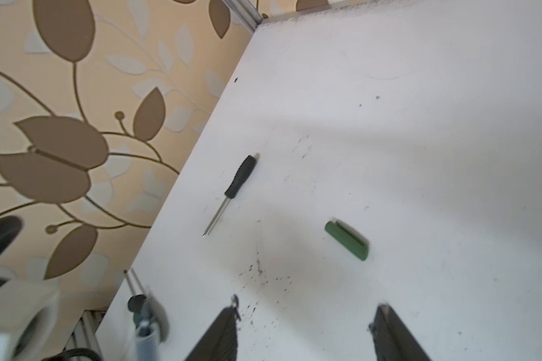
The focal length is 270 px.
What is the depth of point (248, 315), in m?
0.344
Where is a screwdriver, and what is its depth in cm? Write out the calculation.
Location: (243, 173)
Edge pixels: (208, 233), (253, 156)
Span in pixels = √((253 - 208)² + (233 - 156)²) = 89 px
Physical span ≈ 14.0 cm
Depth = focal length · physical span / span in pixels = 270 · 14.0 / 89 = 42.5 cm
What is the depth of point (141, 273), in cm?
51.9
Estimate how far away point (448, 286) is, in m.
0.238
